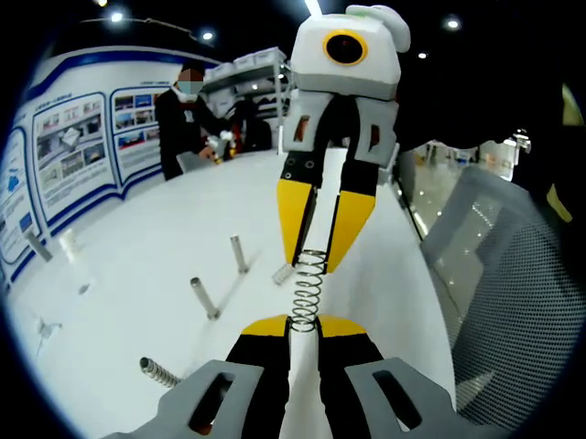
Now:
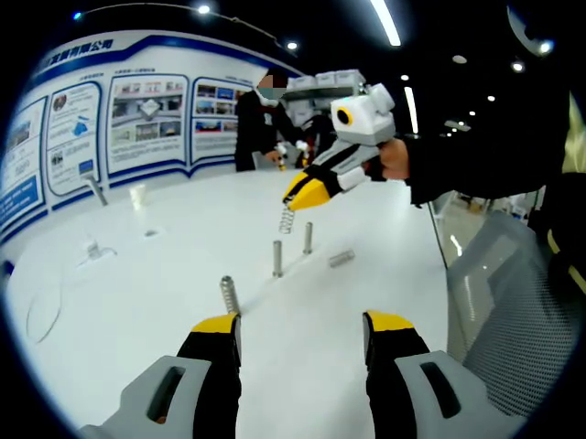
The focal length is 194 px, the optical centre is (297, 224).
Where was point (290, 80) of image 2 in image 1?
[208, 71]
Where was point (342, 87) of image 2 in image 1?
[263, 67]
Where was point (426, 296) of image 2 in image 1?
[408, 291]
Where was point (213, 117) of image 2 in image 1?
[135, 129]
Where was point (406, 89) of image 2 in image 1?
hidden
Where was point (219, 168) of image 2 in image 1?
[149, 182]
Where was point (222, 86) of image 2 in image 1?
[138, 93]
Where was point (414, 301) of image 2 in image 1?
[395, 303]
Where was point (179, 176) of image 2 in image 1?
[113, 200]
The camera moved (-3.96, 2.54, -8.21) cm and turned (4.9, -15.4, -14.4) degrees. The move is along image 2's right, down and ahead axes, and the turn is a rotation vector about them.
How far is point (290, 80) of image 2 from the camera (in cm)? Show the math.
Same point in image 1: (208, 71)
Lens distortion: too large to triangulate
Depth by eye: about 228.9 cm
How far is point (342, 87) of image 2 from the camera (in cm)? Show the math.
Same point in image 1: (263, 67)
Lens distortion: too large to triangulate
Depth by eye: about 187.5 cm
